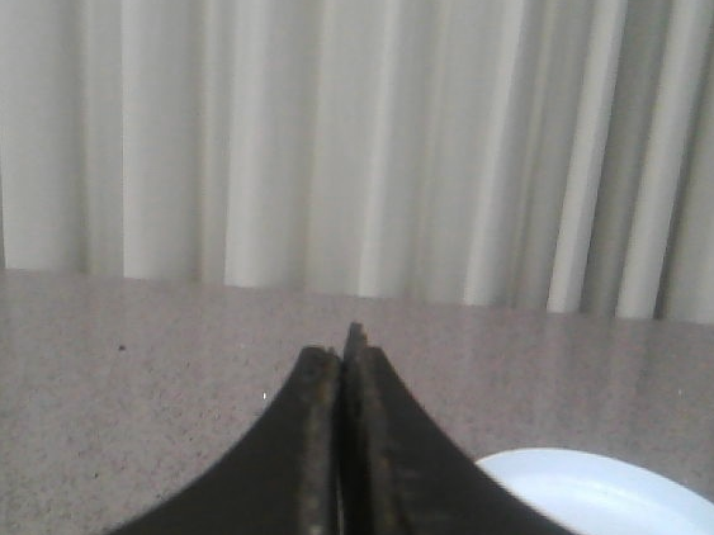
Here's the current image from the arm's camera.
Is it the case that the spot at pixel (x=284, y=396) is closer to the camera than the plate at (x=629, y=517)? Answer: yes
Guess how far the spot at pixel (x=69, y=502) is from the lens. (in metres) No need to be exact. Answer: It's 0.39 metres away.
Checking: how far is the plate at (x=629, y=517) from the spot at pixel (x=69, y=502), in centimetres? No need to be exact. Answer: About 35 centimetres, straight-line.
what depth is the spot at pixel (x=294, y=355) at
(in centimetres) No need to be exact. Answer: About 61 centimetres from the camera.
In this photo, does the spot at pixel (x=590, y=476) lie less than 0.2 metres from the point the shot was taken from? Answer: no
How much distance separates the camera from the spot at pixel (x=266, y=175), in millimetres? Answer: 759 millimetres from the camera.
